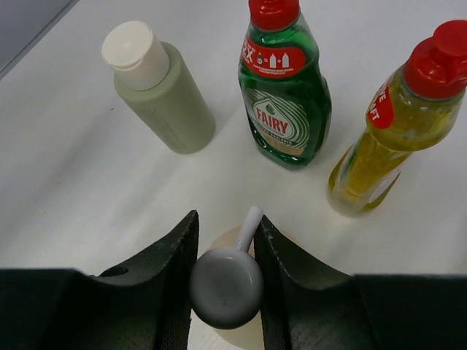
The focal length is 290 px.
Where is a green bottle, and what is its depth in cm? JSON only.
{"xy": [284, 95], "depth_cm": 21.5}
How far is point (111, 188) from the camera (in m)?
0.368
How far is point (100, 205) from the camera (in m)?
0.362
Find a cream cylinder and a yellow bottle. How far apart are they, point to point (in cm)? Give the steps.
Cream cylinder: pixel (157, 87), depth ≈ 25.1 cm
Yellow bottle: pixel (394, 124), depth ≈ 16.2 cm
Difference across the image ≈ 16.6 cm
Depth difference = 25.1 - 16.2 = 8.9 cm
Distance = √(difference across the image² + depth difference²) = √(16.6² + 8.9²) = 18.8 cm
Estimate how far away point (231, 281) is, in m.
0.099
